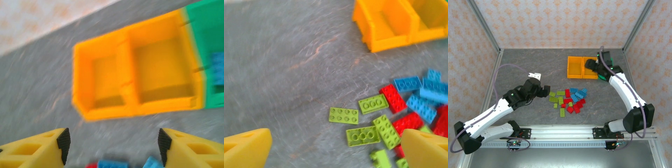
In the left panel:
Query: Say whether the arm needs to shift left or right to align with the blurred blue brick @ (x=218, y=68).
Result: right
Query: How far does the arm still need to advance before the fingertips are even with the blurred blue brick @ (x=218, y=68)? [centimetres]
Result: 16.5 centimetres
